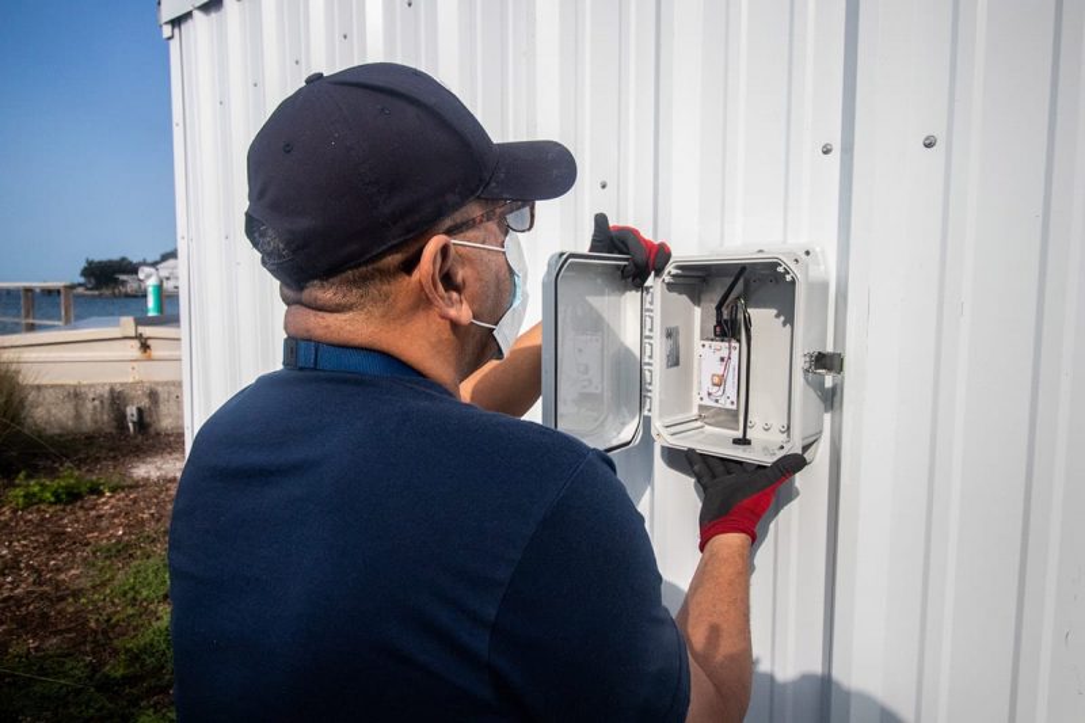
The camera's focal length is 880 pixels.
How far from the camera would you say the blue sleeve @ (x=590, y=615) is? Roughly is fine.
I'd estimate 65 cm.
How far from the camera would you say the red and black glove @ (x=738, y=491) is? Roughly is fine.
I'd estimate 97 cm.
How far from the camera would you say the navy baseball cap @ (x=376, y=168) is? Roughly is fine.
I'd estimate 73 cm.
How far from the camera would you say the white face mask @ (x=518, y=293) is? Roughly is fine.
I'd estimate 92 cm.
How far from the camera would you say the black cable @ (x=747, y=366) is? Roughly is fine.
I'd estimate 106 cm.
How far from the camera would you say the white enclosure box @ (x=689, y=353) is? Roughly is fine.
I'd estimate 111 cm.
